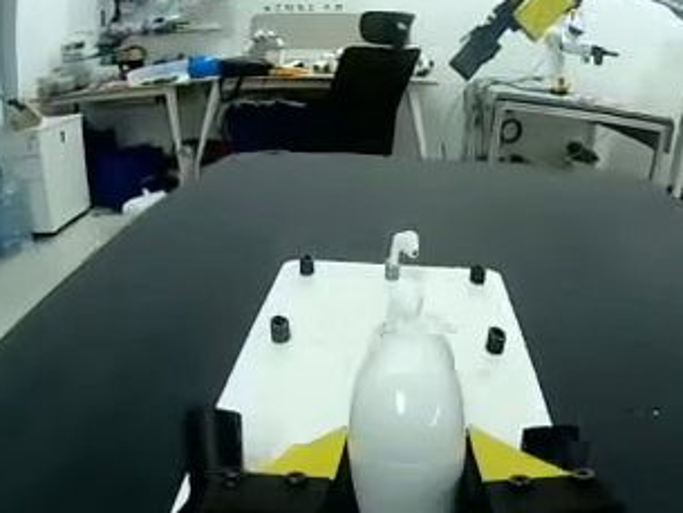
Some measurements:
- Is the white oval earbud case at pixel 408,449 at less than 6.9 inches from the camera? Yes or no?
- Yes
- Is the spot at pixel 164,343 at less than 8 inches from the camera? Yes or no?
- No
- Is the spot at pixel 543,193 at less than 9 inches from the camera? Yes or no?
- No
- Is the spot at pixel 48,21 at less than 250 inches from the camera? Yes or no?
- Yes
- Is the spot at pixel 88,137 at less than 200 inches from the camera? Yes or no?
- Yes
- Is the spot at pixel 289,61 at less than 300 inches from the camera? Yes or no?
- Yes
